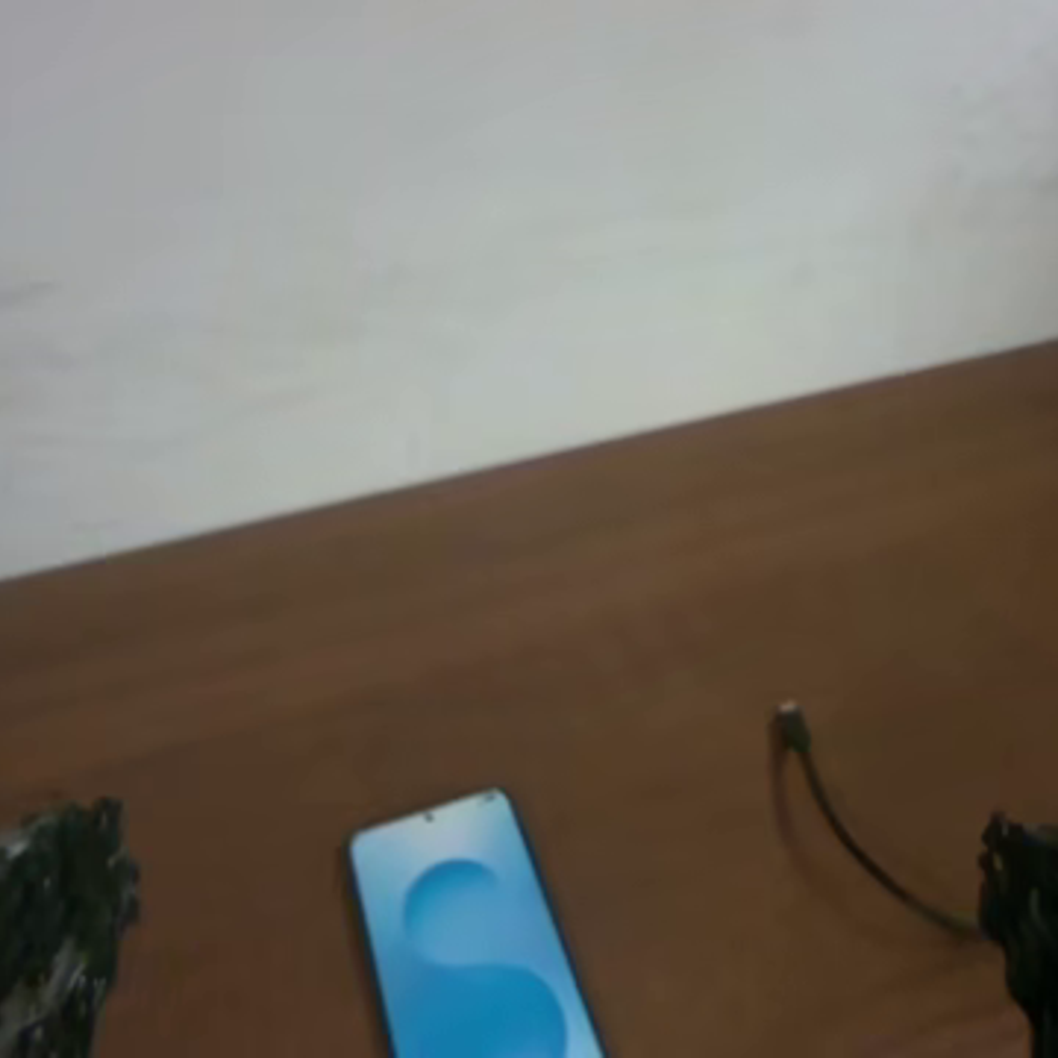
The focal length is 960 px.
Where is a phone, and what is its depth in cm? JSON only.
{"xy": [480, 1000], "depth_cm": 37.1}
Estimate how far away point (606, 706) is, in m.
0.485
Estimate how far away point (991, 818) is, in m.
0.431
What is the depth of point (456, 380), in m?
0.574
